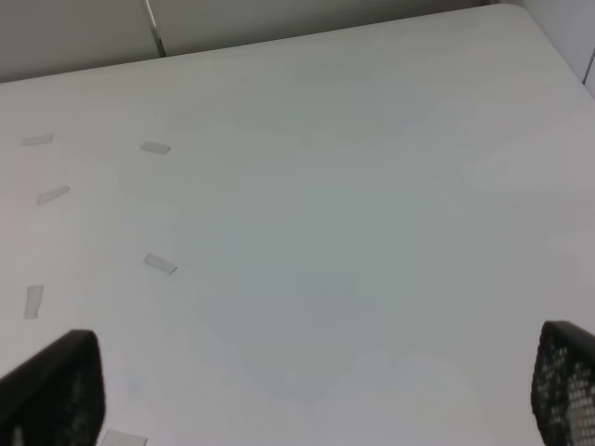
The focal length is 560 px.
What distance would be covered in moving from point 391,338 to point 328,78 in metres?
0.33

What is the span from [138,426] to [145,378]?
0.115ft

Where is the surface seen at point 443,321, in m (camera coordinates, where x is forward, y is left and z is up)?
(0.419, -0.106, -0.072)

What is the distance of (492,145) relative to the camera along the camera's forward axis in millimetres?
534

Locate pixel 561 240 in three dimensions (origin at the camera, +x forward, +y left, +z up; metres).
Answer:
(0.456, -0.209, -0.013)

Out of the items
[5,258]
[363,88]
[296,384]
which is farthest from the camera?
[363,88]

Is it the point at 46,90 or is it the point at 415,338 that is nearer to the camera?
the point at 415,338

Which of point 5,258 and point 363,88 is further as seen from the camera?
point 363,88

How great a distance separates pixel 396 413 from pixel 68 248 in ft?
1.02

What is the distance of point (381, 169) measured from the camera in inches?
20.77

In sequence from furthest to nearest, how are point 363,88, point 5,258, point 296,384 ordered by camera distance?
point 363,88 > point 5,258 > point 296,384

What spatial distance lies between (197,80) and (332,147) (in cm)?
19.7

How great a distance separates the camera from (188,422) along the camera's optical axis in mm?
389

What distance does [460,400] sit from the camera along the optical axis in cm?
38.0

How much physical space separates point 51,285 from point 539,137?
45.4 cm

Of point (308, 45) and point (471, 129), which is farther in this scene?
point (308, 45)

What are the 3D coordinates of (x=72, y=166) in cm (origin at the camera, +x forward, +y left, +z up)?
(57.0, 22.6, 5.7)

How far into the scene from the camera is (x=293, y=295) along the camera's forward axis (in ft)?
1.47

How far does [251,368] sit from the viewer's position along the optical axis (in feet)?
1.34

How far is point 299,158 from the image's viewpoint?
54.8 cm

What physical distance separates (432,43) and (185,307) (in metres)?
0.42

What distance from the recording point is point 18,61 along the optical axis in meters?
0.68

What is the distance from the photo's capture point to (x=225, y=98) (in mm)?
621
